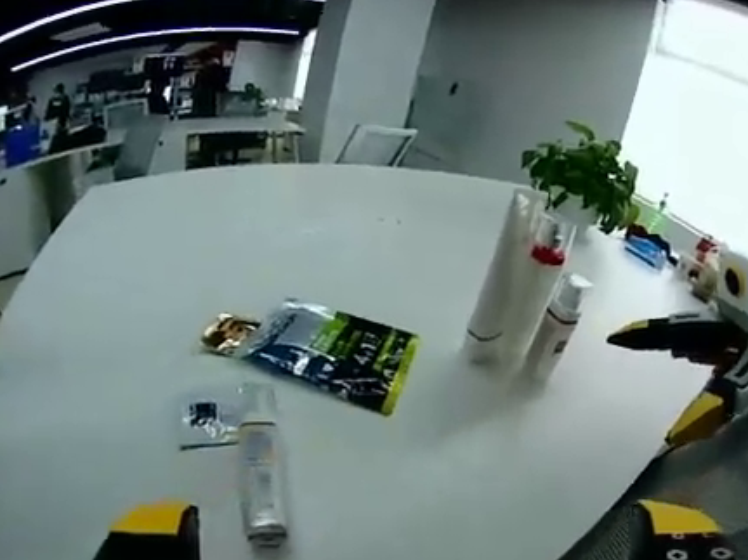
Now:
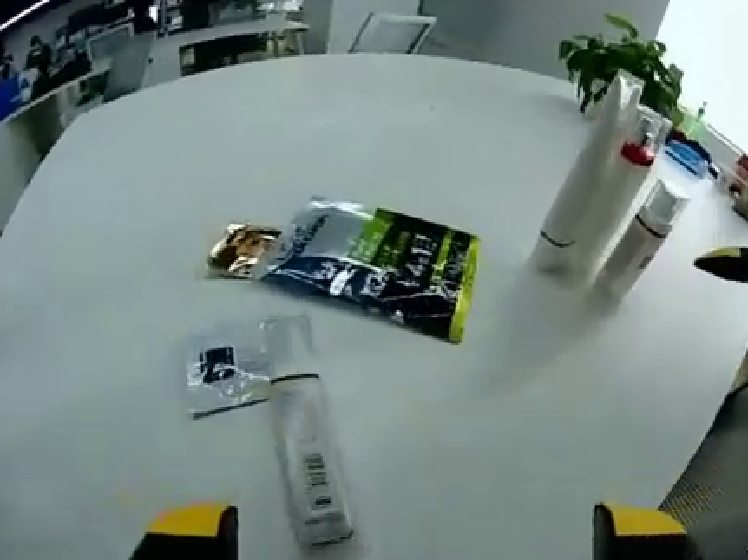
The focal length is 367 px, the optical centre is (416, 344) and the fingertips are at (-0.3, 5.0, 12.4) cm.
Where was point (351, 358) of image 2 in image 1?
[305, 421]
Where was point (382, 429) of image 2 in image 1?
[323, 472]
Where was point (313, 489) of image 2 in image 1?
[261, 498]
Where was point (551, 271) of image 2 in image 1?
[480, 362]
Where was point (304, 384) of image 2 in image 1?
[265, 429]
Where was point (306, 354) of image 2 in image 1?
[269, 410]
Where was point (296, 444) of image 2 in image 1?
[255, 467]
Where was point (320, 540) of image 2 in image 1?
[263, 534]
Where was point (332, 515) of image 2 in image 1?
[274, 520]
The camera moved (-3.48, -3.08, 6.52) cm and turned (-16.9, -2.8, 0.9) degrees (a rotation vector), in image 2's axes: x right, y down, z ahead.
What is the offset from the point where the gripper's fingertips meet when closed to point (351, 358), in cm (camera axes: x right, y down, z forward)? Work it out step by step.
Same point in image 1: (305, 421)
Lens distortion: too large to triangulate
Depth by eye ≈ 22.6 cm
Right of the camera = (x − centre x) × depth ÷ focal length = (351 − 416) × 22.6 ÷ 367 = -4.0 cm
Down from the camera = (y − centre y) × depth ÷ focal length = (358 − 344) × 22.6 ÷ 367 = 0.9 cm
Offset = (right, down, depth) − fingertips = (-4.0, 0.9, 22.6) − (-0.3, 5.0, 12.4) = (-3.7, -4.1, 10.2) cm
Is that point where the fingertips would close? no
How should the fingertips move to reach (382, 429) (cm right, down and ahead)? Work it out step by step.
Same point in image 1: (323, 472)
Lens distortion: too large to triangulate
Depth by eye ≈ 20.2 cm
Right of the camera = (x − centre x) × depth ÷ focal length = (382 − 416) × 20.2 ÷ 367 = -1.9 cm
Down from the camera = (y − centre y) × depth ÷ focal length = (429 − 344) × 20.2 ÷ 367 = 4.7 cm
Offset = (right, down, depth) − fingertips = (-1.9, 4.7, 20.2) − (-0.3, 5.0, 12.4) = (-1.6, -0.3, 7.8) cm
Is that point where the fingertips would close? no
